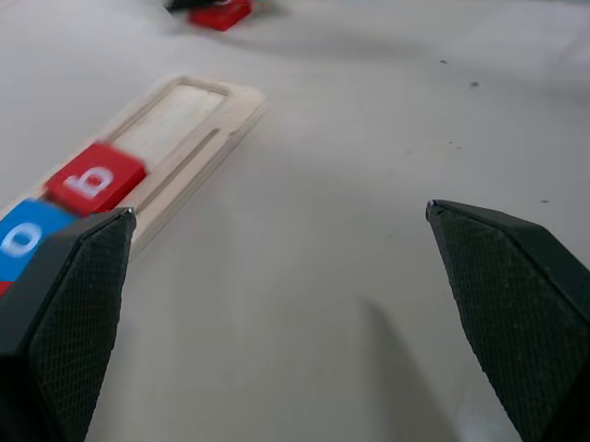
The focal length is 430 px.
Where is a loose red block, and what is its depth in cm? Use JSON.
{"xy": [220, 11], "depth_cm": 24.9}
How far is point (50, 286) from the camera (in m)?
0.065
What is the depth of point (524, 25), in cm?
21.8
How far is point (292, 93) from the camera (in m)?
0.202
